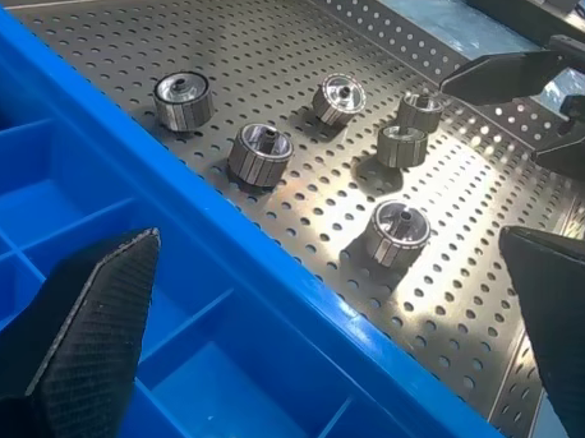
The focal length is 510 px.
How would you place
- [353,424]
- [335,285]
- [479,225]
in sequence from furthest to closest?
[479,225]
[335,285]
[353,424]

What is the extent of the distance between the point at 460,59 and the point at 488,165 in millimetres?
140

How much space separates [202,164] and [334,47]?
0.861 feet

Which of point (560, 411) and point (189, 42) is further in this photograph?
point (189, 42)

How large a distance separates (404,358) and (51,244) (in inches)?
5.07

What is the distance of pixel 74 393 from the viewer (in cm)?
6.5

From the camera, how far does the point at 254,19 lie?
47.8 centimetres

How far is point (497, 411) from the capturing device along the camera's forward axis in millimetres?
247

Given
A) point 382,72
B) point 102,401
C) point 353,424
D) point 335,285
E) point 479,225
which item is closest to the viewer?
point 102,401

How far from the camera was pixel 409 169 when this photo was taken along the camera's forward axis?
384mm

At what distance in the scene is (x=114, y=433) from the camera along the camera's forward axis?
7.9cm

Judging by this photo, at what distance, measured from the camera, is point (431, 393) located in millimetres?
164

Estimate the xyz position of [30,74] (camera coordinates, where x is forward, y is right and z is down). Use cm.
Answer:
(21.1, -11.4, -6.3)

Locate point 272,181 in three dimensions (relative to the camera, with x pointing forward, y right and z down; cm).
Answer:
(30.1, -1.2, -2.2)

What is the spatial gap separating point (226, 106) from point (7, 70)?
158 mm

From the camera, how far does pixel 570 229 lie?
0.395 m

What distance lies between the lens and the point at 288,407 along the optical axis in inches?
7.70

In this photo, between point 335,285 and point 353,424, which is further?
point 335,285

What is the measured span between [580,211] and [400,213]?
0.212 m

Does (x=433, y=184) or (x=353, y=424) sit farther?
(x=433, y=184)

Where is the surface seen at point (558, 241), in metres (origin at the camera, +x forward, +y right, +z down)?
(0.088, 0.046, 0.004)

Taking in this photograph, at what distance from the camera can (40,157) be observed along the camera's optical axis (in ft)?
0.716

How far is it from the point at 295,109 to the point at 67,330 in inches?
13.30
